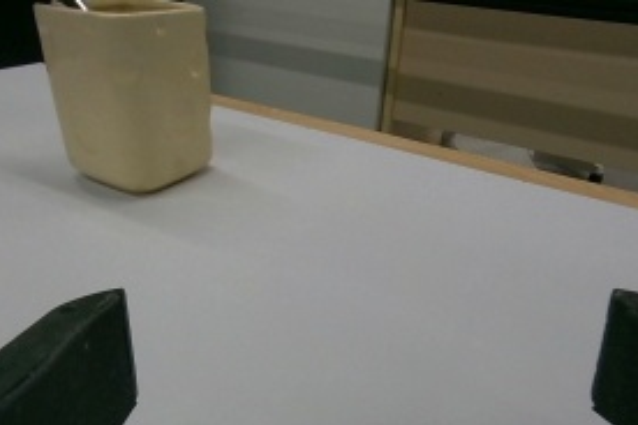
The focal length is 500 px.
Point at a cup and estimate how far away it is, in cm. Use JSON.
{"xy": [125, 47], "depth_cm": 28.0}
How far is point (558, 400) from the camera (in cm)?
19.9
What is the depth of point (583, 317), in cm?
24.6
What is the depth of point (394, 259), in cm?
28.3
